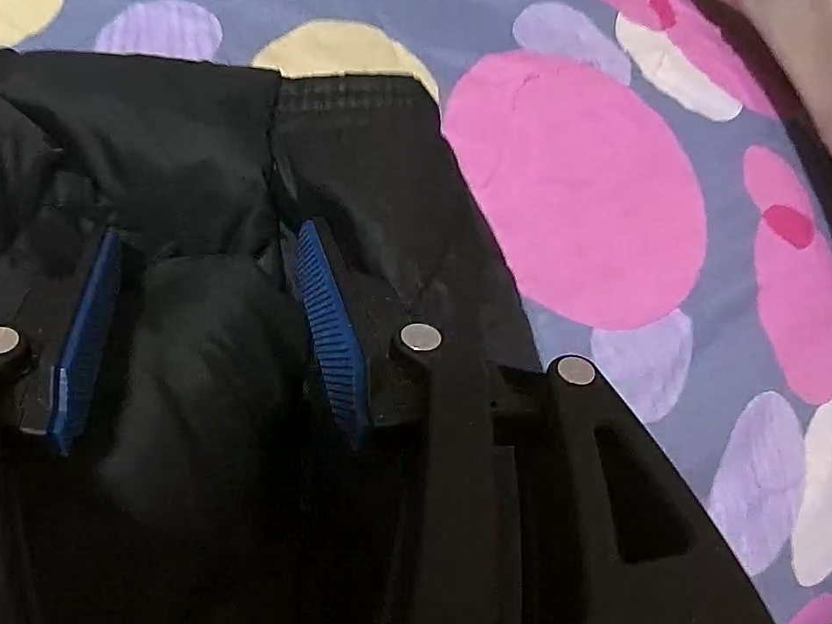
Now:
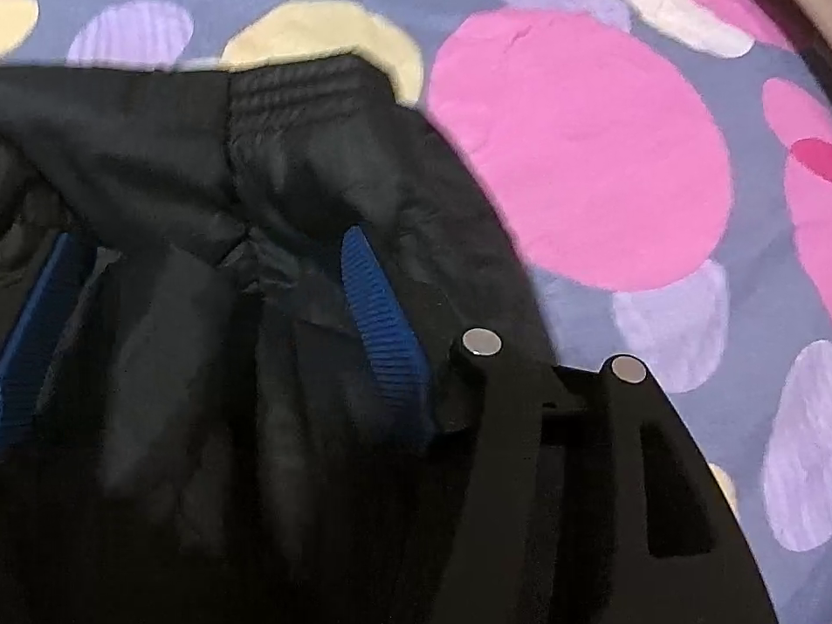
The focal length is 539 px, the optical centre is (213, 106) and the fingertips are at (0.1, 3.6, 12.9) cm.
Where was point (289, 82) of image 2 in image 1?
[340, 92]
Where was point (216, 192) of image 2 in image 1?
[254, 193]
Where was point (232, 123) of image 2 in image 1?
[276, 126]
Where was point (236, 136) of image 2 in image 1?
[279, 140]
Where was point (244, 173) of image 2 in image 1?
[283, 177]
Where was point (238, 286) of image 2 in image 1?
[277, 289]
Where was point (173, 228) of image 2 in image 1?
[206, 225]
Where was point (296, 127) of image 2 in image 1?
[342, 137]
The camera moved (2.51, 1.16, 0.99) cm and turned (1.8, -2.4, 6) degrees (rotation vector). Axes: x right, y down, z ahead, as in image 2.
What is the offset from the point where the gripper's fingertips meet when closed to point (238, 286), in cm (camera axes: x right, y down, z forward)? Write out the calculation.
Match in image 1: (277, 289)
Lens distortion: small
With the camera's turn undone = (277, 289) rotated by (-1.8, 2.4, -6) degrees = (321, 300)
Shift in x = 321 − 238 = 83 px
Pixels from centre = 321 − 213 = 108 px
Depth = (focal length × move right − pixels from centre × move ahead) ÷ shift = (539 × 2.51 − 108 × 0.99) ÷ 83 = (1352.89 − 106.92) ÷ 83 = 1245.97 ÷ 83 = 15.0 cm
Right of the camera ≈ 0.7 cm
Down from the camera ≈ 5.2 cm
Offset = (right, down, depth) − fingertips = (0.7, 5.2, 15.0) − (0.1, 3.6, 12.9) = (0.6, 1.6, 2.1) cm
Is that point where the fingertips would close? no
